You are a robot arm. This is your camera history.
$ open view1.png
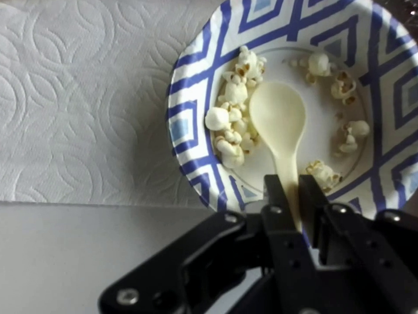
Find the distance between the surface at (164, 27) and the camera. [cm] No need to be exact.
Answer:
22
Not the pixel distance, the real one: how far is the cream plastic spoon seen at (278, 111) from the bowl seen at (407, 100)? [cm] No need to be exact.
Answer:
7
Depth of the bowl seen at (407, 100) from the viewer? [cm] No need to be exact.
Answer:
17
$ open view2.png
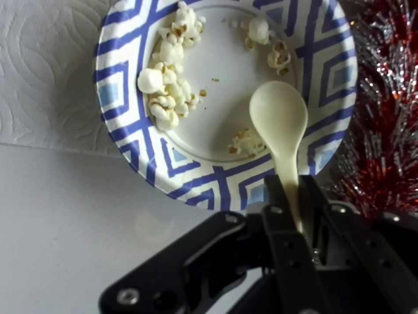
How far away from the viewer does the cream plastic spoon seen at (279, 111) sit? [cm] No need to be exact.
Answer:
18
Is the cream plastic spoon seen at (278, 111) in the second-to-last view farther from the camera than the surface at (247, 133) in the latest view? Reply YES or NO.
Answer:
NO
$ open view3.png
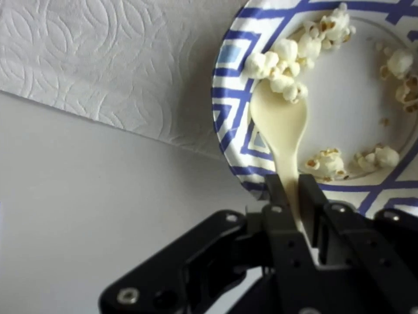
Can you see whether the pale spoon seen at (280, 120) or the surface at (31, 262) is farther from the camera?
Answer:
surface at (31, 262)
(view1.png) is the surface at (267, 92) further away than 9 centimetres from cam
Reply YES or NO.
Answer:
YES
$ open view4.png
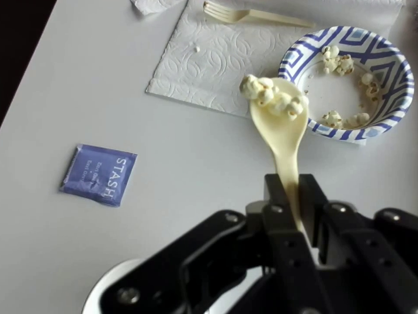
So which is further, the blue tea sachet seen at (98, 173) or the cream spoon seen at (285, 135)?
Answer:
blue tea sachet
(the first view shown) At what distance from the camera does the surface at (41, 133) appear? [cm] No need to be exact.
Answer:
21
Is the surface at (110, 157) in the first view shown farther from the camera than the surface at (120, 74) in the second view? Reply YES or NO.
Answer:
YES
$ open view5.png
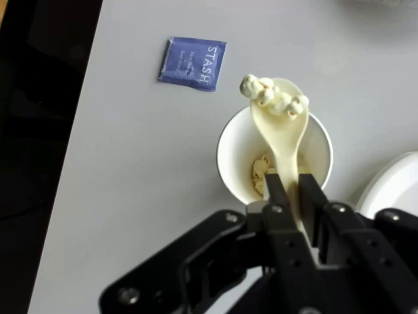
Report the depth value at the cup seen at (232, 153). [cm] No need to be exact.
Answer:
26
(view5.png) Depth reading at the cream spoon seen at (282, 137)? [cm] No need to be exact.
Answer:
17
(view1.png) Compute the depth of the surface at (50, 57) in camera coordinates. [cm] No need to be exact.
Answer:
22
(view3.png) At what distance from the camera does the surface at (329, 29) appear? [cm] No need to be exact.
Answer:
18
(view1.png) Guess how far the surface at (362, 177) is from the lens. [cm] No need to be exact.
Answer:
19
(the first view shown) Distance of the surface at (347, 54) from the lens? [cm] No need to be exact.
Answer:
20
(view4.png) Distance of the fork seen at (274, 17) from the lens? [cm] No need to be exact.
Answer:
43
